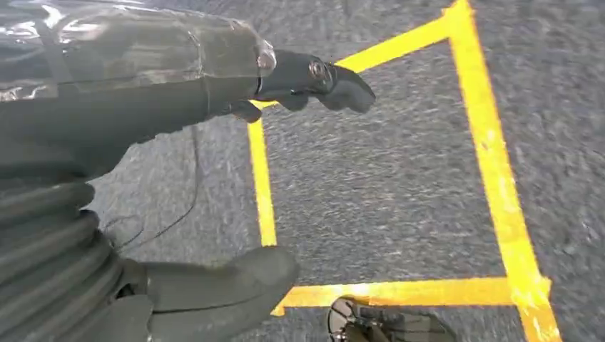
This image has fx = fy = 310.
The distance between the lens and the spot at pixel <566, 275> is 0.346 m.
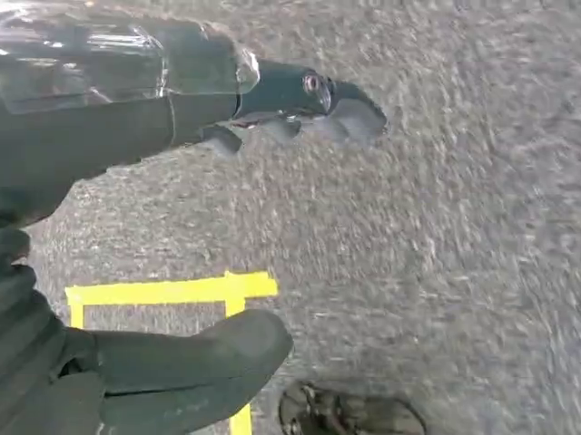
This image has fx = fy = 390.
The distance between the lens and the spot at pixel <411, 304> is 0.462 m.
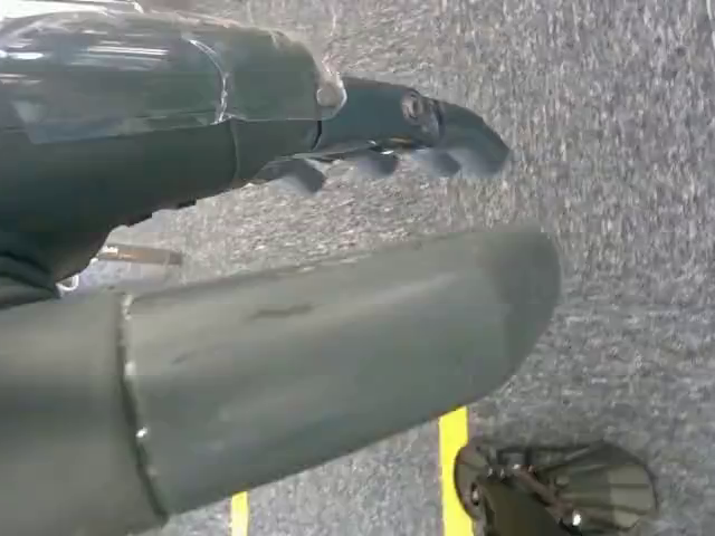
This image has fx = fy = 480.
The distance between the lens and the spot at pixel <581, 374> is 0.425 m.
